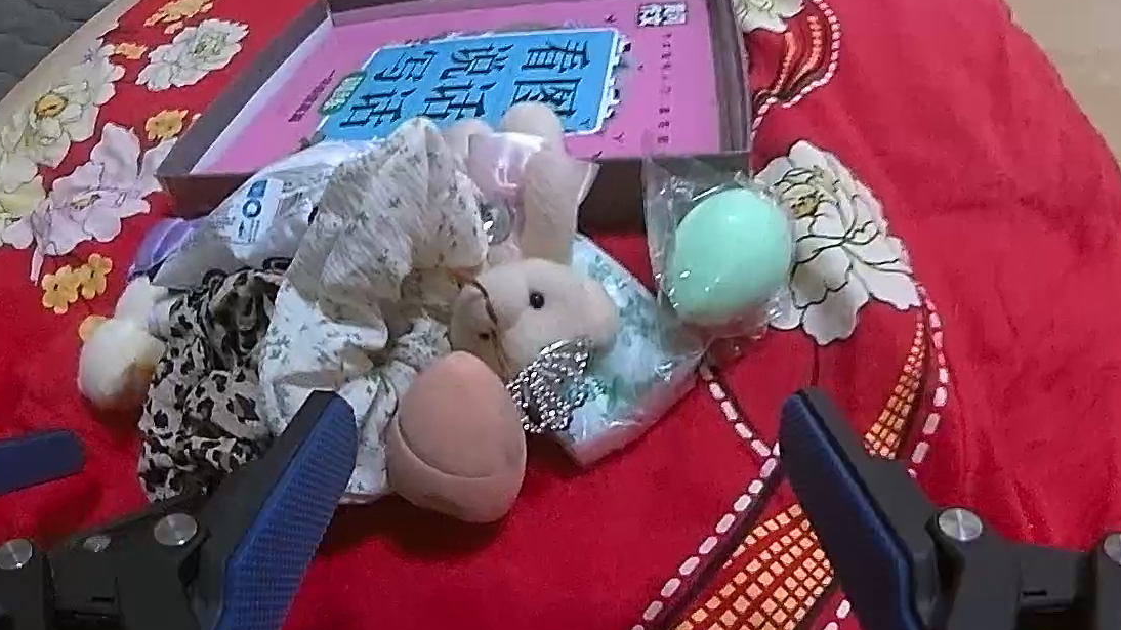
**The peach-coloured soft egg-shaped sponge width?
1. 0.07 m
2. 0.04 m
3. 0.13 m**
2. 0.04 m

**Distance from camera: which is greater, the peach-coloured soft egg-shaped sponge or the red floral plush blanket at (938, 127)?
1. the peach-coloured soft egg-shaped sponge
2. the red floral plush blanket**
2. the red floral plush blanket

